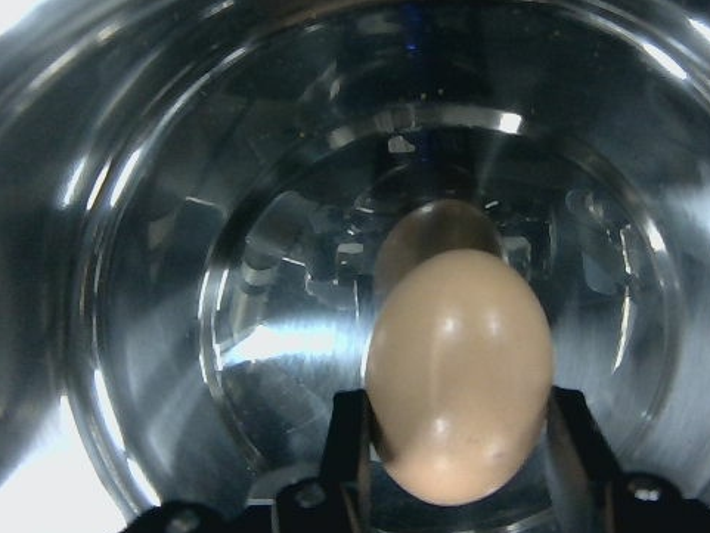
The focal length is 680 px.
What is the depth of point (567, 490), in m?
0.139
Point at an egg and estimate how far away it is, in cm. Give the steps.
Location: (459, 356)
Endpoints: (459, 250), (459, 504)
Span in pixels = 504 - 250 = 254 px
Actual span ≈ 5.6 cm
Distance = focal length × actual span / span in pixels = 680 × 5.6 / 254 = 15.0 cm
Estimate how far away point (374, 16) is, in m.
0.174
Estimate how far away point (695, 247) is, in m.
0.207
